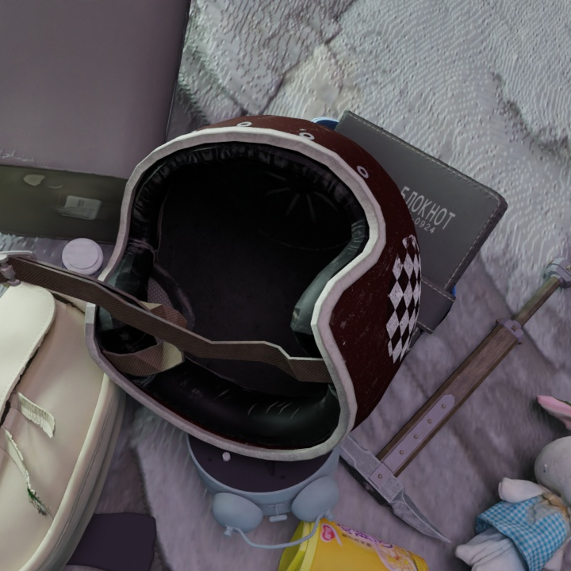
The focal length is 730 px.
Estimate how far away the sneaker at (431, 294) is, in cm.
67.9
